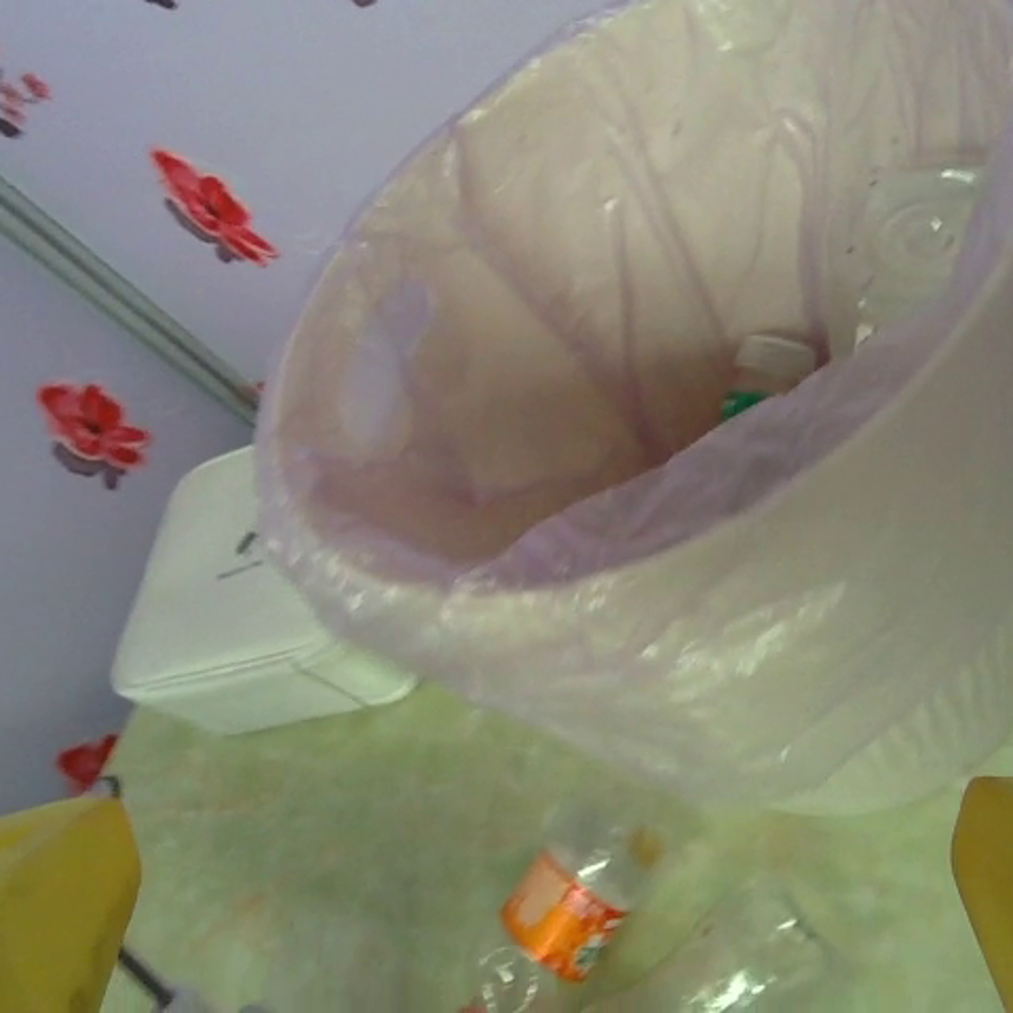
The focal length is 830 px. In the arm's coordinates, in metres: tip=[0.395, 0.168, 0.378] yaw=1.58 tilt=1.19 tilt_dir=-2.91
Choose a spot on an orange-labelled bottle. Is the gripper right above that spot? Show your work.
Orange-labelled bottle: at (564, 921)
Spot straight below the gripper: below the picture
Error right in the picture ≈ -0.159 m
Error up in the picture ≈ 0.069 m
Picture right, in the arm's axes = (cos(yaw), sin(yaw)) = (cos(1.58), sin(1.58)) = (-0.009, 1.000)
Picture up, in the arm's axes = (-sin(yaw), cos(yaw)) = (-1.000, -0.009)
Move = error right × picture right + error up × picture up = -0.159 × (-0.009, 1.000) + 0.069 × (-1.000, -0.009) = (-0.068, -0.160) m
Target = tip + move = (0.395, 0.168) + (-0.068, -0.160) = (0.327, 0.008) m
Distance to move = √((-0.068)² + (-0.160)²) = 0.174 m
Lined up (within 0.02 m)? 0.174 ≥ 0.02, so no
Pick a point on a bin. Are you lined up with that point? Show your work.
Bin: at (798, 613)
Spot straight below the gripper: below the picture
Error right in the picture ≈ 0.020 m
Error up in the picture ≈ 0.069 m
Picture right, in the arm's axes = (cos(yaw), sin(yaw)) = (cos(1.58), sin(1.58)) = (-0.009, 1.000)
Picture up, in the arm's axes = (-sin(yaw), cos(yaw)) = (-1.000, -0.009)
Move = error right × picture right + error up × picture up = 0.020 × (-0.009, 1.000) + 0.069 × (-1.000, -0.009) = (-0.069, 0.019) m
Target = tip + move = (0.395, 0.168) + (-0.069, 0.019) = (0.326, 0.187) m
Distance to move = √((-0.069)² + 0.019²) = 0.072 m
Lined up (within 0.02 m)? 0.072 ≥ 0.02, so no
